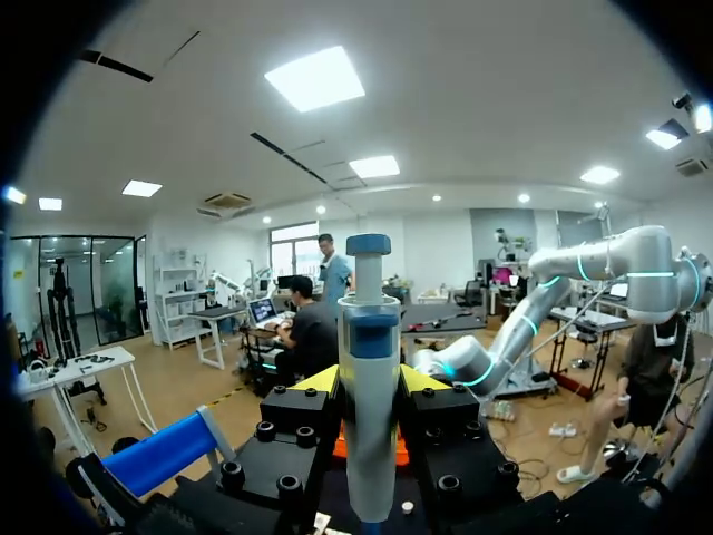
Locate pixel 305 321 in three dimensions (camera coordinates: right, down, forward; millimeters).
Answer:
(-494, 335, 1807)

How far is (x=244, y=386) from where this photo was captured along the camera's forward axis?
2.202 meters

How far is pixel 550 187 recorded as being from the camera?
120.57 inches

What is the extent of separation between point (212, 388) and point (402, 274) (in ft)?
14.296

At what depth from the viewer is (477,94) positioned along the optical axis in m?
1.376

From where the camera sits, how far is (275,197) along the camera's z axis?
387.8 centimetres

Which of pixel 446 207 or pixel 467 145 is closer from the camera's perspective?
pixel 467 145

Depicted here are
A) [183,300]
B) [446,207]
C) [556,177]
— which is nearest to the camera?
[556,177]

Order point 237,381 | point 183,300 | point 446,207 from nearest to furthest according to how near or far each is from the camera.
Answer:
point 237,381
point 183,300
point 446,207

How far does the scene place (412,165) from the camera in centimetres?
301.1

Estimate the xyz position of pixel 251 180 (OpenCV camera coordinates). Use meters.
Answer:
(-1.704, -1.443, 2.925)

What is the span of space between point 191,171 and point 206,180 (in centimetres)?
36.8

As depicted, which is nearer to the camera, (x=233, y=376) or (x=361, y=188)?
(x=233, y=376)

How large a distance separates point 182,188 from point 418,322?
3695 mm

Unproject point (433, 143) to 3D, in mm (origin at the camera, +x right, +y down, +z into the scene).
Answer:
(764, -1587, 2362)

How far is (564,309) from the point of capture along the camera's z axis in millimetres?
1933

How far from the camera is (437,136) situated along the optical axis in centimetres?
220.1

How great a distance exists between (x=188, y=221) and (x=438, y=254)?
5518 mm

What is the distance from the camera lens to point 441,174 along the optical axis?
3.329 m

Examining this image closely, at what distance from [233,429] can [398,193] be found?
13.555 feet

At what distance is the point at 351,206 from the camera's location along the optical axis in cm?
469.9

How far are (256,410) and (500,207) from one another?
5.900 metres
